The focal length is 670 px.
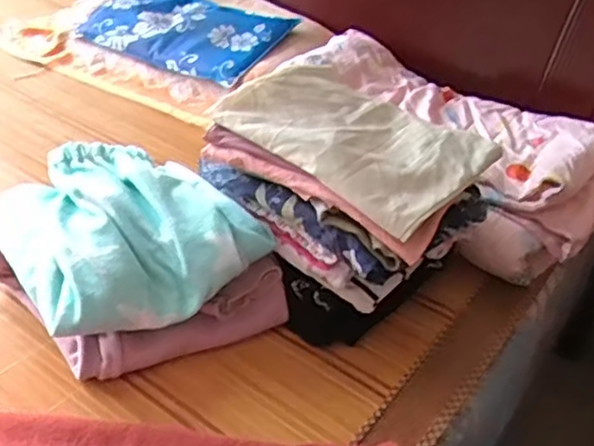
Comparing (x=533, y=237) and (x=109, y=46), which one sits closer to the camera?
(x=533, y=237)

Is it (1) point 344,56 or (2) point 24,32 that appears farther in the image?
(2) point 24,32

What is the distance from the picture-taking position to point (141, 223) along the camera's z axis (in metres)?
0.696

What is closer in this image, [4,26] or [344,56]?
[344,56]

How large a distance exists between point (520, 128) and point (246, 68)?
44.7 cm

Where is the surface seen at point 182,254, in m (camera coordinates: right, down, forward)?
(-0.115, 0.031, 0.674)

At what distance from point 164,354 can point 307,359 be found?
0.151 metres

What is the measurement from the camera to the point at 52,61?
1.232 metres

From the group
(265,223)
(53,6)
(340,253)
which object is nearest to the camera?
(340,253)

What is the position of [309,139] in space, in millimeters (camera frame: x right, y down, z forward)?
(13, -83, 666)

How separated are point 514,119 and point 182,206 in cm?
51.8

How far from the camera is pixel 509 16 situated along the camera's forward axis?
121.5 cm

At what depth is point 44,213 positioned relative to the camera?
0.732m

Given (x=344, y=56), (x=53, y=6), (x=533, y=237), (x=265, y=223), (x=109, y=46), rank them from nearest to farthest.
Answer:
(x=265, y=223), (x=533, y=237), (x=344, y=56), (x=109, y=46), (x=53, y=6)

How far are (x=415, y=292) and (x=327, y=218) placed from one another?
21.3cm

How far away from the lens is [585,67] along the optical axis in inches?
41.23

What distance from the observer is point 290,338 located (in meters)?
0.735

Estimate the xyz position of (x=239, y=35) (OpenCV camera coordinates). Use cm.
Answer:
(-9.8, -31.9, 114.5)

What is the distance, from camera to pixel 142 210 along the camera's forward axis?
703mm

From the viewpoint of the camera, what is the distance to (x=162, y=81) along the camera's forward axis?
1.171m

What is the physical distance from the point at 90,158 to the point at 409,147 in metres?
0.360

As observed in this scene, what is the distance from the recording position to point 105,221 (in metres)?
0.691

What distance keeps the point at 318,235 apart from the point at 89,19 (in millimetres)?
833
